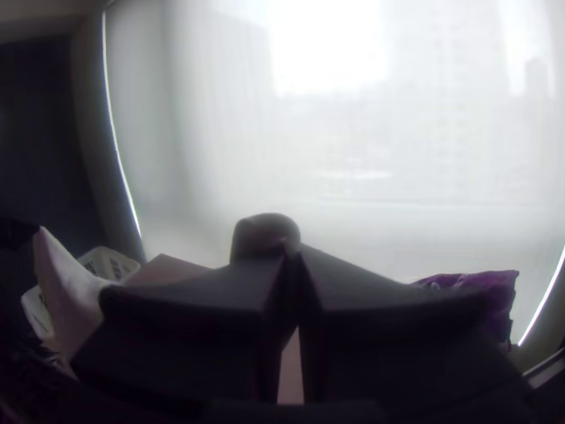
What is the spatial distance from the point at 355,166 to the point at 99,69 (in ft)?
4.49

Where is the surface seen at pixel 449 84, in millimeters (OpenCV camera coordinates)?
(406, -299, 509)

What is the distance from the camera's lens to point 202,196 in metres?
1.00

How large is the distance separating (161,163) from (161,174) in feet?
0.17

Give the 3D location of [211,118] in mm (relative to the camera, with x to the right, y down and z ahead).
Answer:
(-240, -307, 839)

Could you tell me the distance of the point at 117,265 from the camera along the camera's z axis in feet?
3.55

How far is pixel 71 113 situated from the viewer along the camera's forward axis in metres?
1.32

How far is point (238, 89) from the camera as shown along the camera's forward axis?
0.75 meters

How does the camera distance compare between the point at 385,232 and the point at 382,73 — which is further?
the point at 385,232

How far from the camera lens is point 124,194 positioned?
1.29 metres

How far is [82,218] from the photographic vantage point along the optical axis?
1.51m

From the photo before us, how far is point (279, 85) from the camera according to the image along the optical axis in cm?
69.8

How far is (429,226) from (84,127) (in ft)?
6.08

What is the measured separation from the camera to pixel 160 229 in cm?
122.2

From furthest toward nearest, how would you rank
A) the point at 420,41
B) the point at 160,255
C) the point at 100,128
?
the point at 100,128 > the point at 160,255 > the point at 420,41

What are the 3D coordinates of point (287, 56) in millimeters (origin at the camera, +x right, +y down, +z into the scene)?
(11, -424, 650)

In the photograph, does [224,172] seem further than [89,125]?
No

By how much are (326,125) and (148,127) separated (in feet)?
2.48

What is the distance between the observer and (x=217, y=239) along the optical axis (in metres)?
1.06

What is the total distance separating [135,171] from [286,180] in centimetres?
79.6

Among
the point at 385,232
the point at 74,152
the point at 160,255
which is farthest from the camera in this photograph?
the point at 74,152

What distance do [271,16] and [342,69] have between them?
0.27 m

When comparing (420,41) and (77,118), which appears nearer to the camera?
(420,41)
